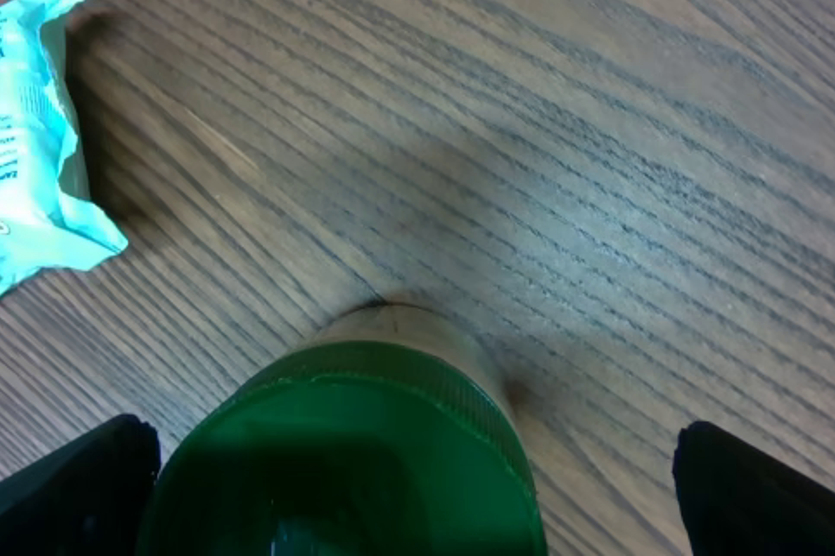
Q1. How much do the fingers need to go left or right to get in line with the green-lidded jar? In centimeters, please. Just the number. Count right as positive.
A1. -1.1

